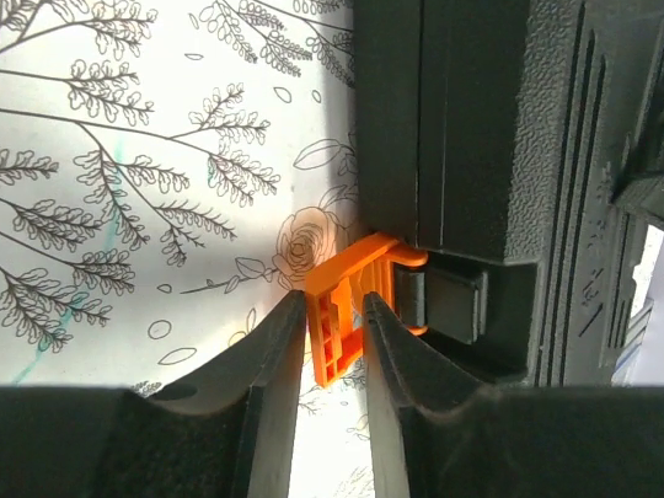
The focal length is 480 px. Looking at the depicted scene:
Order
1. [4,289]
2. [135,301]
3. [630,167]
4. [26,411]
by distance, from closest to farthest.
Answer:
[26,411] < [4,289] < [135,301] < [630,167]

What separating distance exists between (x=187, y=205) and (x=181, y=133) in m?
0.019

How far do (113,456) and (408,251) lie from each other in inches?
5.07

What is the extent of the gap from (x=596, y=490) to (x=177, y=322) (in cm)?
12.1

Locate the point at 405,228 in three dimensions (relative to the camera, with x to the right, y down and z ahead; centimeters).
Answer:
(2.3, -0.7, 15.1)

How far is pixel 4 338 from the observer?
105 mm

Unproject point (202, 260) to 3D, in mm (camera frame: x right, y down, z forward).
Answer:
(-36, 3, 135)

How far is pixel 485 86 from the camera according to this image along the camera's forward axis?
0.118m

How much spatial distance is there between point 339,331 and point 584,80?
10.0 cm

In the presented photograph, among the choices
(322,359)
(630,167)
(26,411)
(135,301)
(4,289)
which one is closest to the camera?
(26,411)

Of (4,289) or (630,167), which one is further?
(630,167)

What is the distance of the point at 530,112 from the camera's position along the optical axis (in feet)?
0.383

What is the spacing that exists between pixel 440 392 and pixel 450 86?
83 millimetres

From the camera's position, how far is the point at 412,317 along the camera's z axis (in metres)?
0.164

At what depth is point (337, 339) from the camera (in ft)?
0.485

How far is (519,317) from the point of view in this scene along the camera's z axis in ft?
0.483

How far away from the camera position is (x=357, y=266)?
147 millimetres

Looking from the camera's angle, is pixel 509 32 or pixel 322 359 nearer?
pixel 509 32

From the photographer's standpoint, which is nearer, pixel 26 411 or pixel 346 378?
pixel 26 411

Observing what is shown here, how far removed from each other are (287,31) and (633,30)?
0.337ft

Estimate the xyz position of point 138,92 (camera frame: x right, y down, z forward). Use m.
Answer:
(-0.045, -0.036, 0.110)

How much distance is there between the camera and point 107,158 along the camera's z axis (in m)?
0.110

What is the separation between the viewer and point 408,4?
0.125m
